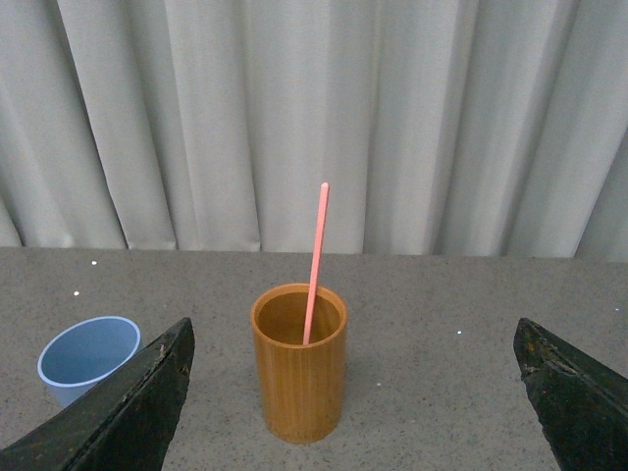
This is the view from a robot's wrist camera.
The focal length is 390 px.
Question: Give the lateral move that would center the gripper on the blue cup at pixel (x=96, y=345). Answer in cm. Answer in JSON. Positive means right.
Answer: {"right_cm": -21.2}

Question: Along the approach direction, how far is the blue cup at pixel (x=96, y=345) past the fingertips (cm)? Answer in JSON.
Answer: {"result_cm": 18.7}

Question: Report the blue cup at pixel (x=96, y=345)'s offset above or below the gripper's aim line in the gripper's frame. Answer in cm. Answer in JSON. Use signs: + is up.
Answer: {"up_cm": -19.7}

